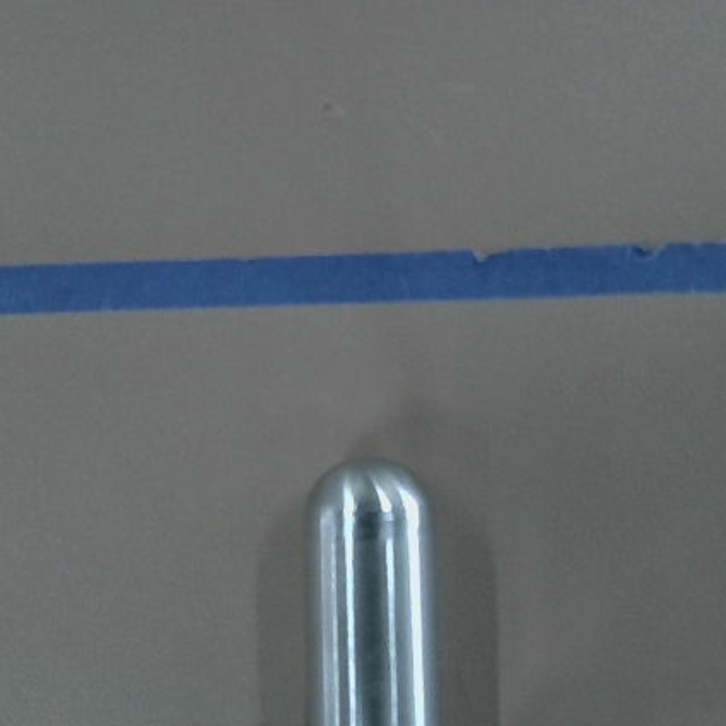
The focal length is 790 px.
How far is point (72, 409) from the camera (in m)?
0.166
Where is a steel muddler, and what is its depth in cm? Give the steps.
Position in the image: (376, 649)
Edges: (314, 643), (434, 639)
Size in pixels = sqrt((434 - 314)**2 + (643 - 639)**2) = 120 px
Physical size ~ 2.4 cm
Depth = focal length * physical size / size in pixels = 790 * 2.4 / 120 = 15.8 cm
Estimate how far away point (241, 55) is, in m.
0.160
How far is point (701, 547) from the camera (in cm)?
16.0
